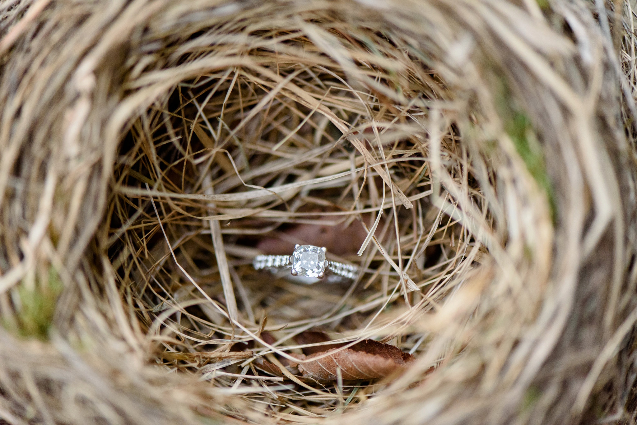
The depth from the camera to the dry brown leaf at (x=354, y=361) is 10.9 centimeters.
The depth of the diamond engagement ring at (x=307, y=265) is 12.5 centimeters.
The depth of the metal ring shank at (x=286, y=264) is 12.7 centimeters.
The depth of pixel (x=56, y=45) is 9.5 centimeters.
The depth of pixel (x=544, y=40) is 8.8 centimeters.
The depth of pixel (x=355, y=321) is 12.5 centimeters.
